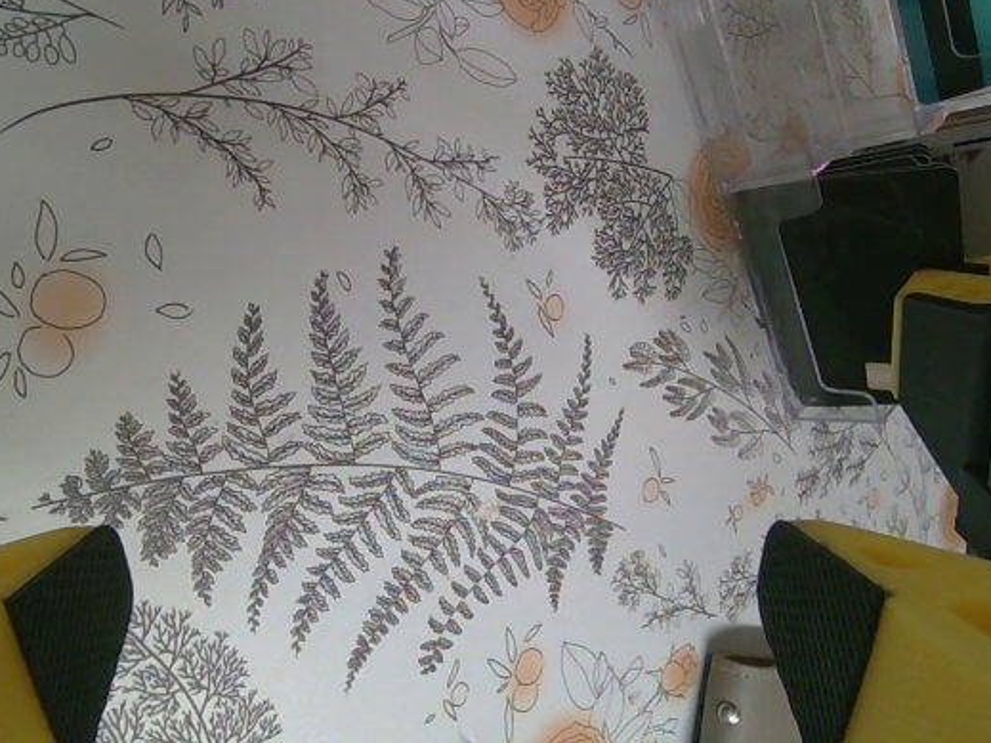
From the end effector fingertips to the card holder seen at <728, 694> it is 21cm.
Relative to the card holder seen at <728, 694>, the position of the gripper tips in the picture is higher.
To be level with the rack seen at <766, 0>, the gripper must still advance 23cm.
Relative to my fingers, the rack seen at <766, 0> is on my right.
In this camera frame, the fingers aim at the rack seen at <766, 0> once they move up.
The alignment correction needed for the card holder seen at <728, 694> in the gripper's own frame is 10cm right and 16cm down.
